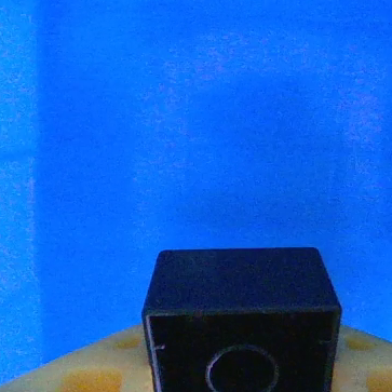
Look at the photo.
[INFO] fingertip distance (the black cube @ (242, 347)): 0.024 meters
